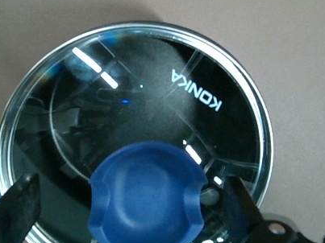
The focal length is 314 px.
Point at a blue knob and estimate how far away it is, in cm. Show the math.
Position in the image: (147, 202)
Opposite edges: (91, 200), (200, 202)
Size in the image = √((200 − 91)² + (202 − 200)²) = 109 px
True size ≈ 5.3 cm
Distance from the camera = focal length × true size / size in the image = 314 × 5.3 / 109 = 15.3 cm
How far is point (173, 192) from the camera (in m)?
0.154
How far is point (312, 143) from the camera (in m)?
0.301
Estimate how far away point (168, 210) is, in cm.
15.4
